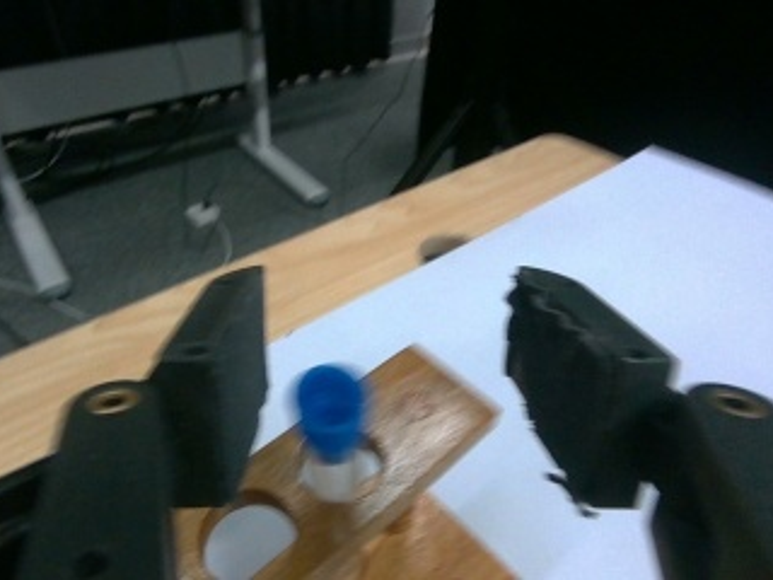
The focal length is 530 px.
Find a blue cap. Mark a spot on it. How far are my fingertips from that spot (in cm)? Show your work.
Where the fingertips would meet: pixel (385, 325), depth: about 11.4 cm
Blue cap: pixel (332, 392), depth: about 10.9 cm
Forward = object depth - fingertip depth = 10.9 - 11.4 = -0.5 cm
Right of the fingertips: about -1.1 cm
Down from the fingertips: about 1.4 cm
Straight-line distance = sqrt(forward^2 + right^2 + down^2) = sqrt((-0.5)^2 + (-1.1)^2 + 1.4^2) = 1.8 cm
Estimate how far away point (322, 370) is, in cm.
11.2
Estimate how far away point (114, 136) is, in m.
1.864
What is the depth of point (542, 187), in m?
0.460
